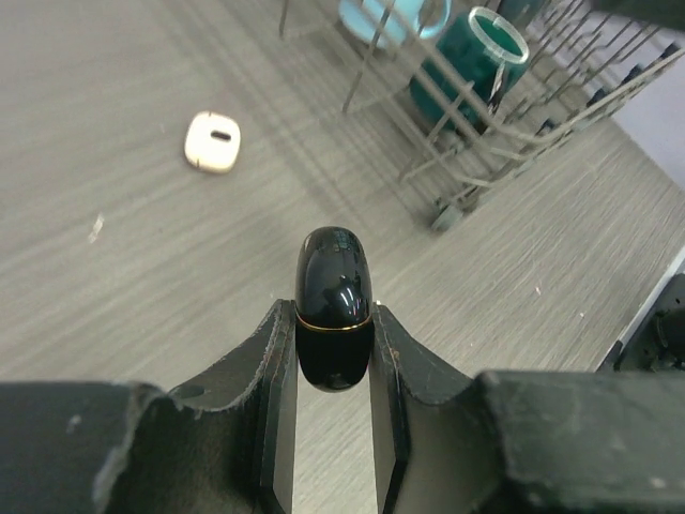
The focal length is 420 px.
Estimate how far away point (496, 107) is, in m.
0.39
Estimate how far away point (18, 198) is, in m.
0.32
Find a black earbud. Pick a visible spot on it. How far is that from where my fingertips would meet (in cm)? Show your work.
Where the fingertips would meet: pixel (334, 310), depth ≈ 14.9 cm
Black earbud: pixel (334, 332), depth ≈ 11.6 cm
Ahead = object depth − fingertip depth = 11.6 − 14.9 = -3.3 cm
Right of the fingertips ≈ 0.1 cm
Down from the fingertips ≈ 0.2 cm
Total distance = √(ahead² + right² + down²) = √((-3.3)² + 0.1² + 0.2²) = 3.3 cm
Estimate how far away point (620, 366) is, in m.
0.42
